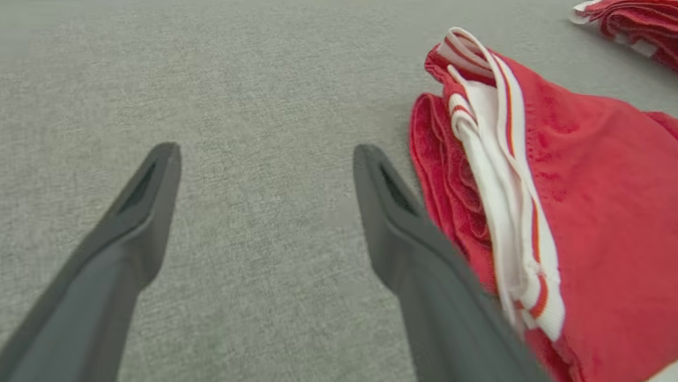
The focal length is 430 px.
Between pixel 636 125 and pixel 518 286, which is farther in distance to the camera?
pixel 636 125

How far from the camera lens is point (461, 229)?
19.7 cm

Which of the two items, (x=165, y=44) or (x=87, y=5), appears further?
(x=87, y=5)

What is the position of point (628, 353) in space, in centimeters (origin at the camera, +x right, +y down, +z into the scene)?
(10.2, 5.7, 18.0)

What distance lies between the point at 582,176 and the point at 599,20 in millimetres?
285

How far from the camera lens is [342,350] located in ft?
0.525

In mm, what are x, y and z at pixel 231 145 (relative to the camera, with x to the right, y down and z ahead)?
(-52, -23, 207)

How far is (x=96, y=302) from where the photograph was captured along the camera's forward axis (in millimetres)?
62

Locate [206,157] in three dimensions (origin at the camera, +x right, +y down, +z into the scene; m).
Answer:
(-0.062, -0.016, 0.199)

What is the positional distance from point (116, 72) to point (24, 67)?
5.4 centimetres

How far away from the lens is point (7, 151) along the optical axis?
0.171 metres

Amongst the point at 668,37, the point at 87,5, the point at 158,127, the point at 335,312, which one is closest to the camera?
the point at 335,312

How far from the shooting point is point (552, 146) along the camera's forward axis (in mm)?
222

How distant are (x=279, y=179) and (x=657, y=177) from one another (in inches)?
7.16

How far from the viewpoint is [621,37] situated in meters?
0.430

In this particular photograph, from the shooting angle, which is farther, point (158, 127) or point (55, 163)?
point (158, 127)

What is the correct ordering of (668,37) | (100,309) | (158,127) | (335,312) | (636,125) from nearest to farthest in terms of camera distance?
(100,309) < (335,312) < (158,127) < (636,125) < (668,37)

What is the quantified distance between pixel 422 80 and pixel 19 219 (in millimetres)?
242

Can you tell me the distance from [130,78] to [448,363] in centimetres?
22.3

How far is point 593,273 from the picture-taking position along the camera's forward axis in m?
0.194

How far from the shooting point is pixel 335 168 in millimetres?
214

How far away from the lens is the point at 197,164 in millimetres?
194

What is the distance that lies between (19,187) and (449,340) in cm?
17.6
